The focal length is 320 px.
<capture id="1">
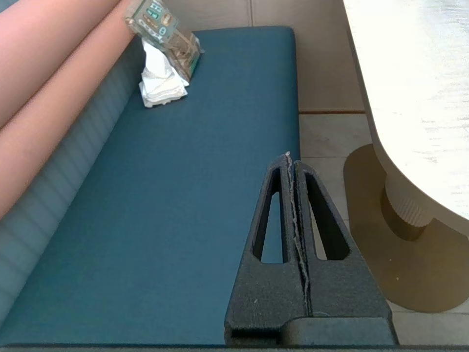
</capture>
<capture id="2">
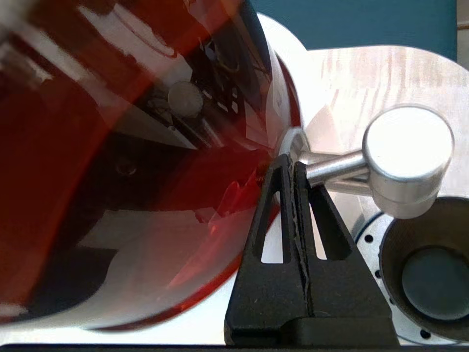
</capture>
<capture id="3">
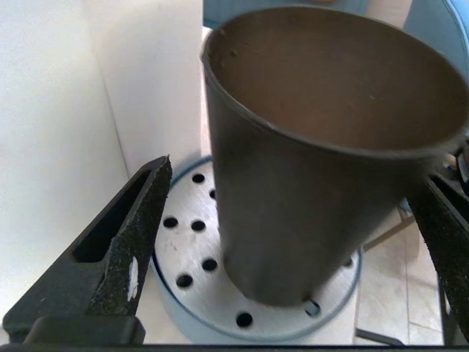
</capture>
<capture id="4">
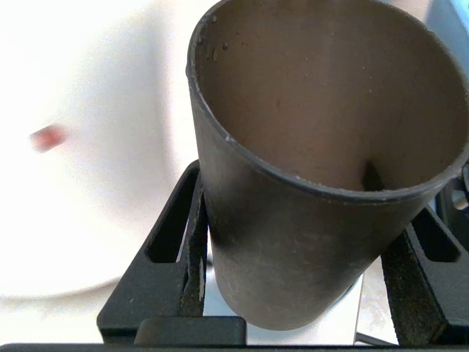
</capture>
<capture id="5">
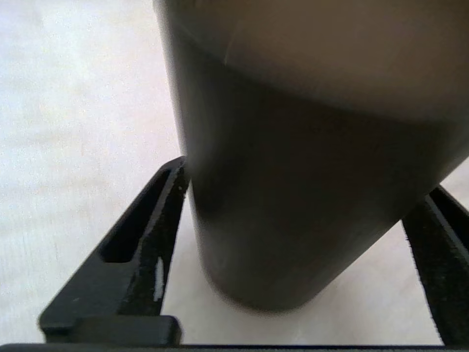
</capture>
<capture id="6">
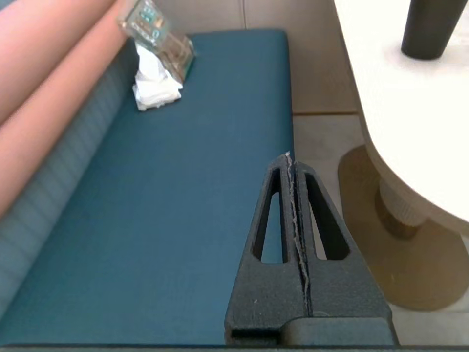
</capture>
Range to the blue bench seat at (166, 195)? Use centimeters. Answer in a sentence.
It's about 71.4 cm away.
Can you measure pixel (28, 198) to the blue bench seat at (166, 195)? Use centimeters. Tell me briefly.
Somewhere around 25.3 cm.
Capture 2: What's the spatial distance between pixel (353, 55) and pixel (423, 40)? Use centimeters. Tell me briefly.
roughly 43.6 cm
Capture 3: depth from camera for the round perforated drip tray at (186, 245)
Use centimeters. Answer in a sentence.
Its depth is about 17.4 cm.
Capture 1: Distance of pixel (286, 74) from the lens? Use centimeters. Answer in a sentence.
That's 100.6 cm.
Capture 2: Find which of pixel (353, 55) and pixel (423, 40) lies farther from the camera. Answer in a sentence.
That would be pixel (423, 40).
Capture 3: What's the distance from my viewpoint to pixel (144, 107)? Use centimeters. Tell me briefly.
Close to 13.4 cm.
